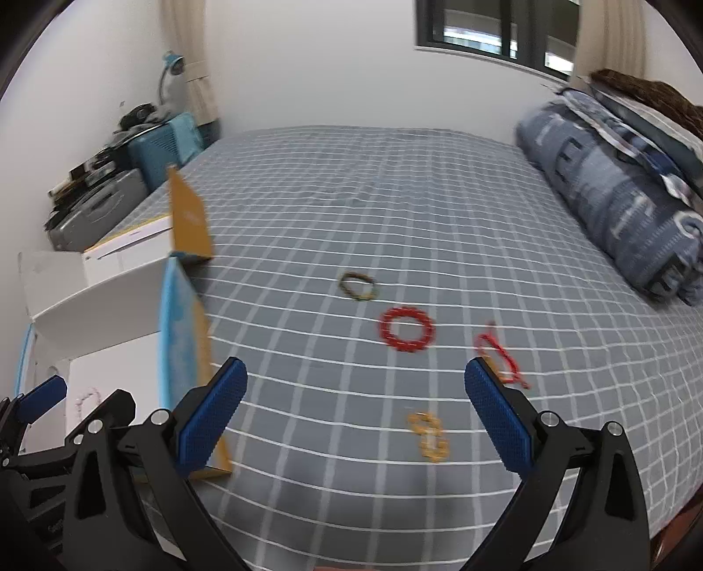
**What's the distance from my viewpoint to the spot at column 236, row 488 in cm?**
19.4 centimetres

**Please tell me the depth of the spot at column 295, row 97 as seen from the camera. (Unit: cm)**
96.3 centimetres

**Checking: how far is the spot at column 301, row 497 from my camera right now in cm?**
19.4 centimetres

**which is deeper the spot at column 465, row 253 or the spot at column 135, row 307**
The spot at column 465, row 253

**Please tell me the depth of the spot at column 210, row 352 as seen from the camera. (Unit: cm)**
31.2 centimetres

